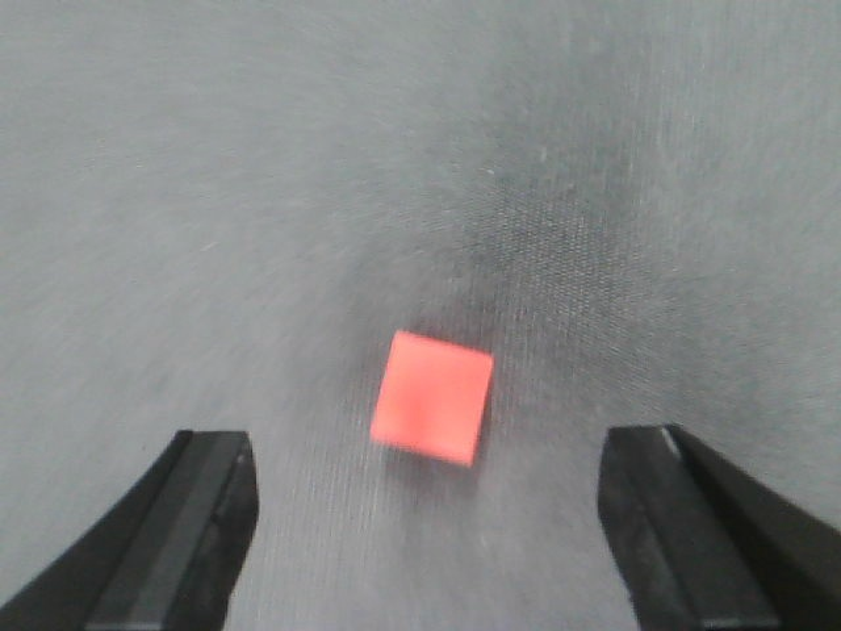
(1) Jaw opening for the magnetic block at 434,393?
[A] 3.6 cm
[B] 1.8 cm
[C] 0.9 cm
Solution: [A] 3.6 cm
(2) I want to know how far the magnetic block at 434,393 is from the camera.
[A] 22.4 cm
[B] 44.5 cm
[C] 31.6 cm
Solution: [A] 22.4 cm
